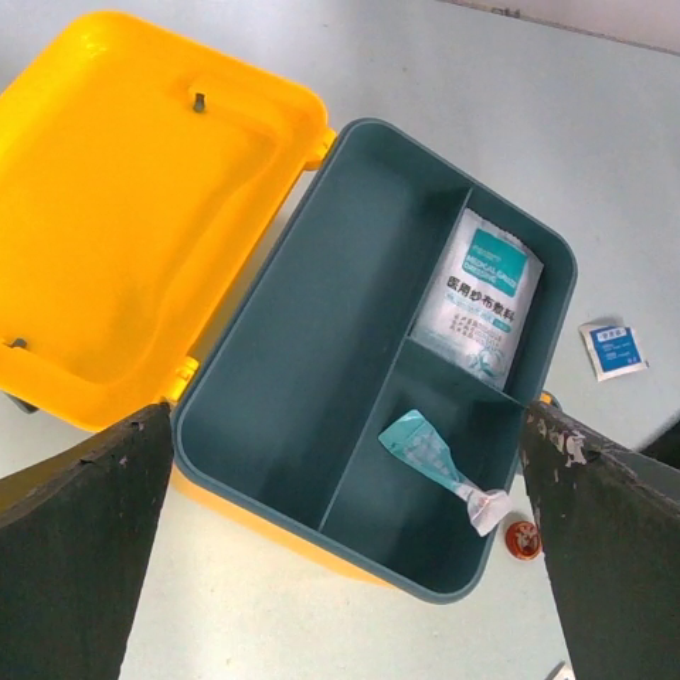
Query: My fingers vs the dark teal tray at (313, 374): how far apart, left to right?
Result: left 0.016 m
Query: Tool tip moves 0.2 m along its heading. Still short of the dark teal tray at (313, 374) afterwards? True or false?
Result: false
